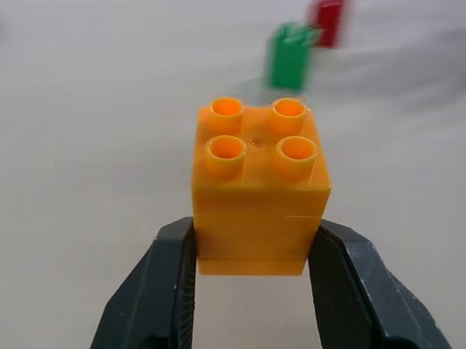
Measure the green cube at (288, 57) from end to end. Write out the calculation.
Physical size ≈ 4.6 cm
Edge pixels: (280, 87), (297, 25)
Apparent size = sqrt((297 - 280)^2 + (87 - 25)^2) = 64 px
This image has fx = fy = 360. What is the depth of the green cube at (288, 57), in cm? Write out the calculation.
Depth = focal length * physical size / apparent size = 360 * 4.6 / 64 = 25.9 cm
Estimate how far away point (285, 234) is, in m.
0.092
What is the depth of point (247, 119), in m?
0.098
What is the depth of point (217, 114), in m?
0.093
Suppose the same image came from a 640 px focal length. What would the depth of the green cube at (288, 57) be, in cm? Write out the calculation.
Depth = focal length * physical size / apparent size = 640 * 4.6 / 64 = 46.0 cm
